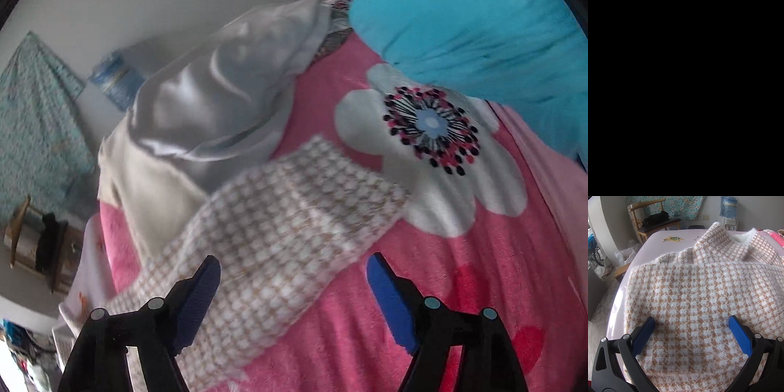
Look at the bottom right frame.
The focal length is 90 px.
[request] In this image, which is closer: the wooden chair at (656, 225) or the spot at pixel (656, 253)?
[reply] the spot at pixel (656, 253)
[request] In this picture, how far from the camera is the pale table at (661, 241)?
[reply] 0.254 m
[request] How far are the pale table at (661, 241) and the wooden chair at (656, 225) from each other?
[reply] 0.617 m
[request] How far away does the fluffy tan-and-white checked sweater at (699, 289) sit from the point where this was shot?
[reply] 0.122 m
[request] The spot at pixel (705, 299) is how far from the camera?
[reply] 0.115 m
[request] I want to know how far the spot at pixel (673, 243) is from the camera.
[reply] 0.239 m
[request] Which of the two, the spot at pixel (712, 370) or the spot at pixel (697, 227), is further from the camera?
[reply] the spot at pixel (697, 227)
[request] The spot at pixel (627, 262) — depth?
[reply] 0.830 m
